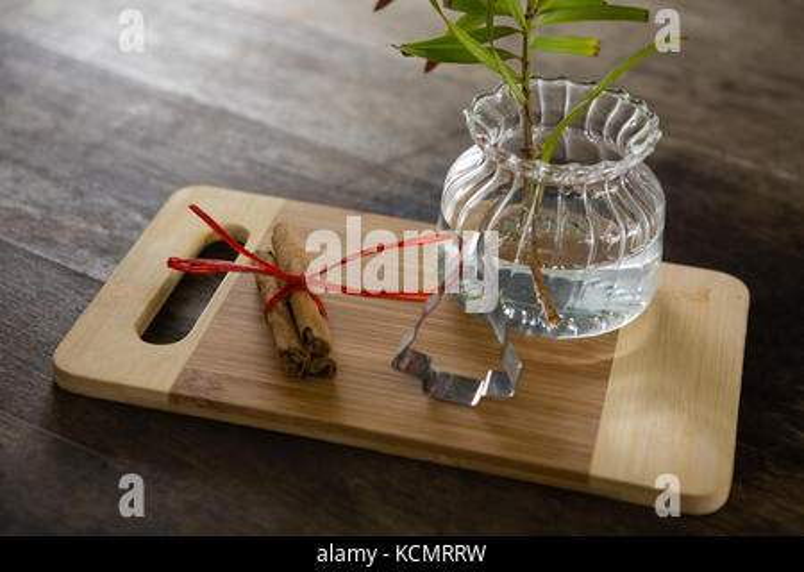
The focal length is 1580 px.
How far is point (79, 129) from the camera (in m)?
0.806
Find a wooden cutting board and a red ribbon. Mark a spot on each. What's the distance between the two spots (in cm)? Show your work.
Wooden cutting board: pixel (386, 408), depth: about 61.3 cm
Red ribbon: pixel (301, 279), depth: about 65.8 cm
Difference in the image plane: about 6.2 cm
Depth difference = 65.8 - 61.3 = 4.5 cm
Distance = sqrt(difference in the image plane^2 + depth difference^2) = sqrt(6.2^2 + 4.5^2) = 7.7 cm
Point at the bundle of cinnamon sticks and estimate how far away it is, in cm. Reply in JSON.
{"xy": [295, 311], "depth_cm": 64.8}
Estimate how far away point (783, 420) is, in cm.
62.8
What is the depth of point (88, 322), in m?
0.651
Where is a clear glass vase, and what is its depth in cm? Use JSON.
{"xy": [570, 210], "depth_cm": 65.3}
